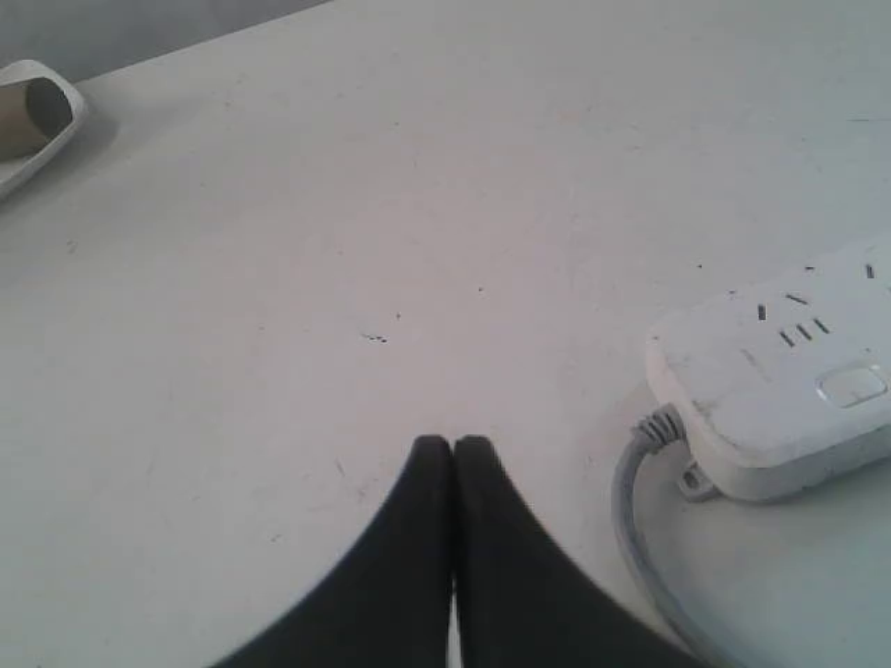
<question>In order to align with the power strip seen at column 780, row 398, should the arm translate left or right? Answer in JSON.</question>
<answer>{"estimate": "right"}</answer>
